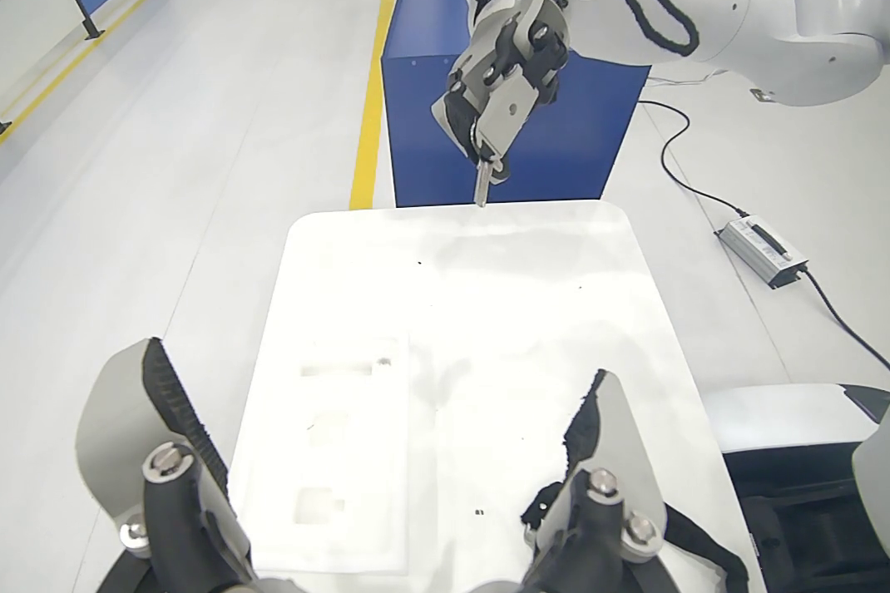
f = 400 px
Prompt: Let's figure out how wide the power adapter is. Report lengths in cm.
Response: 14.1

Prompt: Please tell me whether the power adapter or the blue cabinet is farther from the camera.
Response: power adapter

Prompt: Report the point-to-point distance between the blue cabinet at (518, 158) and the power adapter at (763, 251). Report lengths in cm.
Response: 116.8

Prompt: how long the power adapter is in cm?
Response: 28.8

